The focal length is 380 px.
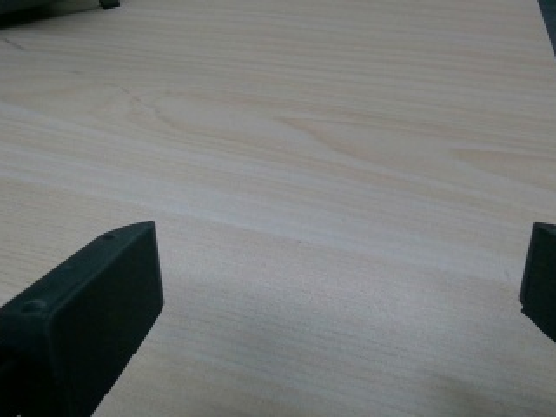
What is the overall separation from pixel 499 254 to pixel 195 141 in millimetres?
164

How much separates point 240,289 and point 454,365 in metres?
0.084

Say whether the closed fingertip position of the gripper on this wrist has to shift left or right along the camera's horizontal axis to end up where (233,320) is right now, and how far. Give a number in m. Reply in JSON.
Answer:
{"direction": "left", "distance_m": 0.034}

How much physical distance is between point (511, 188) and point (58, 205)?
0.223m

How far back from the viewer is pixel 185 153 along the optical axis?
209 mm

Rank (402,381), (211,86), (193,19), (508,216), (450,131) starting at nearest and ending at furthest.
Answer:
(402,381), (508,216), (450,131), (211,86), (193,19)

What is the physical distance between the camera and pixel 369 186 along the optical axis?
186 mm

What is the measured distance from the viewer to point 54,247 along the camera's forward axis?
0.172 meters

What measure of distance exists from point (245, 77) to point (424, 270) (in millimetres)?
176

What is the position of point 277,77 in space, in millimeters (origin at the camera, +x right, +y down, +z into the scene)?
(0, -89, 256)

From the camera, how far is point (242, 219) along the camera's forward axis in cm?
17.7

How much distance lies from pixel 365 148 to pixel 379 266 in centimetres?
7.6

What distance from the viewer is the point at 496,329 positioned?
0.135 meters

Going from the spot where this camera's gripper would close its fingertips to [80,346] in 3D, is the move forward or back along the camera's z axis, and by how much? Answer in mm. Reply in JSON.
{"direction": "back", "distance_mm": 46}

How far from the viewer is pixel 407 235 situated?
16.5cm

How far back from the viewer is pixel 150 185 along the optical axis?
195 millimetres

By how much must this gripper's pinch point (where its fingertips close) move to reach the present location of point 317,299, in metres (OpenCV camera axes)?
(-0.001, 0.027, 0.036)

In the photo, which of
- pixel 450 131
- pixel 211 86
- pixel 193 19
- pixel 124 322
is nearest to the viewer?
pixel 124 322

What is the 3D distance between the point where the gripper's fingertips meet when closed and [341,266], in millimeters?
49

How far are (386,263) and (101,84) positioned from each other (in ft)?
0.720

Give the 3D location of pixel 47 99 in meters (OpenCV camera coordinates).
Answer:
(-0.146, -0.069, 0.249)

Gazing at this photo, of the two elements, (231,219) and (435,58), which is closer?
(231,219)

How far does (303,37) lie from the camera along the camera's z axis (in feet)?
0.953

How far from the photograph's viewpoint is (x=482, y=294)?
0.472 feet

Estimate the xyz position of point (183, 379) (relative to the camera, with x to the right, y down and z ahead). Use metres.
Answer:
(-0.032, 0.059, 0.131)

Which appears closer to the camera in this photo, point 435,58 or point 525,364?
point 525,364

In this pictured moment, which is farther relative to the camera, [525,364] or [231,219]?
[231,219]
